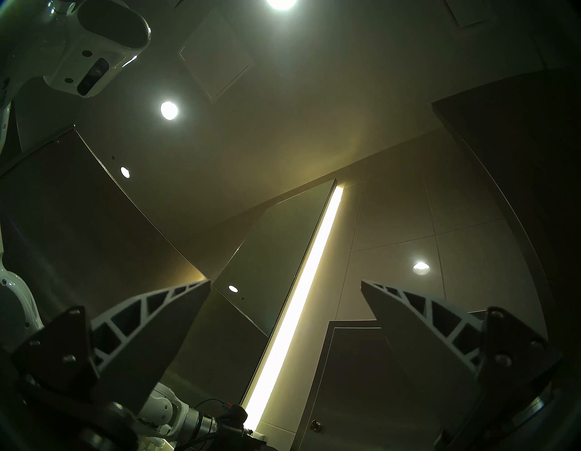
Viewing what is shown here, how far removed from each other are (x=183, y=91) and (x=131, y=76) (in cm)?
64.7

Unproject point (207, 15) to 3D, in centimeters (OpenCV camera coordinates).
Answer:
(-54.3, -142.0, 125.3)

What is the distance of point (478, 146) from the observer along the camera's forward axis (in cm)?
47.6

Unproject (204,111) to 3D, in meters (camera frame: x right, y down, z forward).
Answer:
(-0.677, -0.925, 1.751)

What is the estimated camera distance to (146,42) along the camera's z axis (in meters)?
0.19

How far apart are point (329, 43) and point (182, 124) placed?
142.1cm

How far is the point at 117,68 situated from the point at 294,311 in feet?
2.49

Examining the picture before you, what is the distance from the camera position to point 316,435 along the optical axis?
1.312 ft

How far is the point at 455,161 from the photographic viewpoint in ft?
2.90

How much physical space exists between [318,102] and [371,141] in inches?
17.27

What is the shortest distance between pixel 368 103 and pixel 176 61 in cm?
150.4

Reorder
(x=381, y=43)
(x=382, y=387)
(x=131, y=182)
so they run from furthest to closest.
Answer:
(x=131, y=182) > (x=381, y=43) > (x=382, y=387)

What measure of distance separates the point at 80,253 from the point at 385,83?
6.131 ft

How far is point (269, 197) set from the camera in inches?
81.97

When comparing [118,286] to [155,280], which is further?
[155,280]

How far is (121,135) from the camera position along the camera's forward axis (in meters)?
2.29

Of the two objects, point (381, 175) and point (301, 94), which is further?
point (301, 94)

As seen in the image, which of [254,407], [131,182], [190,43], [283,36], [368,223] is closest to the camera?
[254,407]

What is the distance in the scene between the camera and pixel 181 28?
1362 millimetres

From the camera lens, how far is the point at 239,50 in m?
1.36

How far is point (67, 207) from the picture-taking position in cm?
89.1

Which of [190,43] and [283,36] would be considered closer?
[283,36]

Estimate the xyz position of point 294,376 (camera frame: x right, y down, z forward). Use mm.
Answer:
(21, 416, 563)
